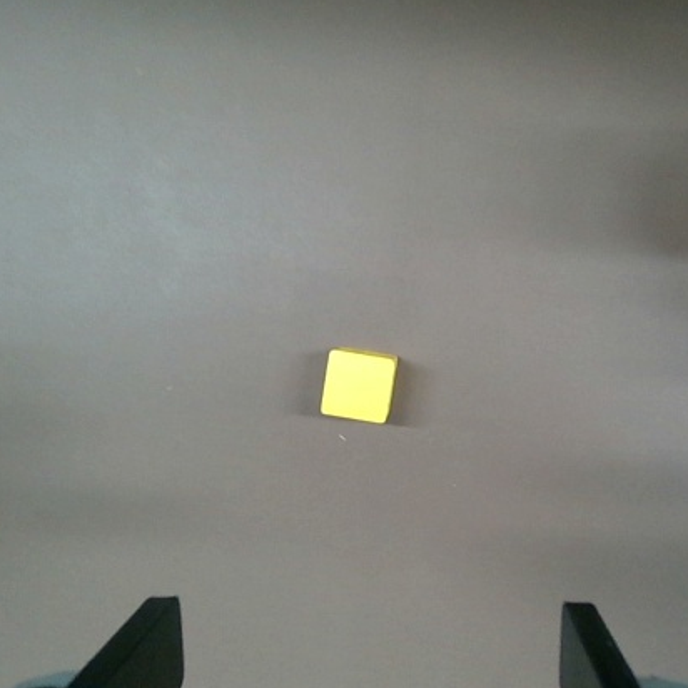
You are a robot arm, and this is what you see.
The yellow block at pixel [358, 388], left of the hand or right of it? Left!
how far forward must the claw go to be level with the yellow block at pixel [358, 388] About 327 millimeters.
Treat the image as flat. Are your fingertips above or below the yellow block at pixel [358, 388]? Below.
